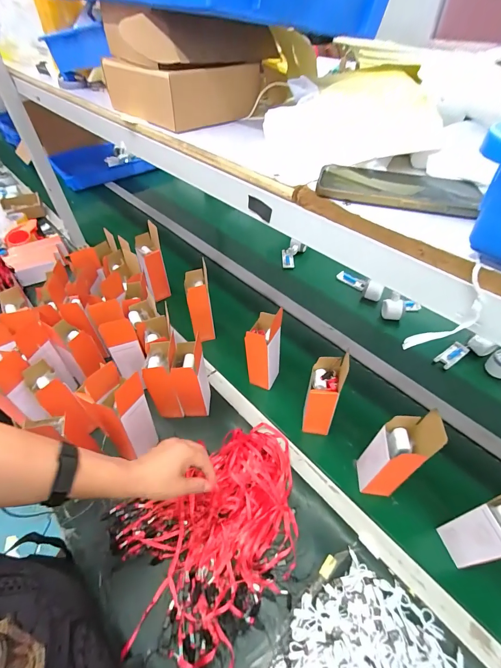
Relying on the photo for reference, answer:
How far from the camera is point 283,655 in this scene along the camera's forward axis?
47.9 cm

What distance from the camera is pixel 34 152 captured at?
3.450ft

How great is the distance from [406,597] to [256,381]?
1.553 ft

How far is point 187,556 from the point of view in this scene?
1.851 ft

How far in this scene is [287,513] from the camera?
60.9cm

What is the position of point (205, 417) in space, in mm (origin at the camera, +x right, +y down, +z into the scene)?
(-106, 198, 755)

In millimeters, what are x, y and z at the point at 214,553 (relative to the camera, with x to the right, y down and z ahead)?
(-62, 373, 542)

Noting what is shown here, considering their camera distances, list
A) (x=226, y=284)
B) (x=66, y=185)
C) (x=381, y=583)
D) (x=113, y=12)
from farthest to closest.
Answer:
(x=66, y=185) → (x=226, y=284) → (x=381, y=583) → (x=113, y=12)

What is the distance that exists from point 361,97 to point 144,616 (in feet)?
2.73

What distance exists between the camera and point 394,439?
0.55m

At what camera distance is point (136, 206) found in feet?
4.99

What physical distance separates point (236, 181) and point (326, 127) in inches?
7.46

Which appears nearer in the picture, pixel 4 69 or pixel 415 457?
pixel 415 457

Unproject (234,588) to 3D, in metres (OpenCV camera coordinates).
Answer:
(-0.027, 0.420, 0.526)

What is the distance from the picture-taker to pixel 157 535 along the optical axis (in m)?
0.58

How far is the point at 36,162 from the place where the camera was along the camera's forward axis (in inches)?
42.30

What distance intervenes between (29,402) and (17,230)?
87.8 centimetres

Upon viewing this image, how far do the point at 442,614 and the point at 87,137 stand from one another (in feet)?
6.92

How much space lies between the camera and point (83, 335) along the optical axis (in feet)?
2.30

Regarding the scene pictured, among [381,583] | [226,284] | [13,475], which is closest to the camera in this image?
[13,475]

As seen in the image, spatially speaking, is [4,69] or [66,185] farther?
[66,185]

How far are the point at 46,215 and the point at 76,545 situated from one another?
134.6cm
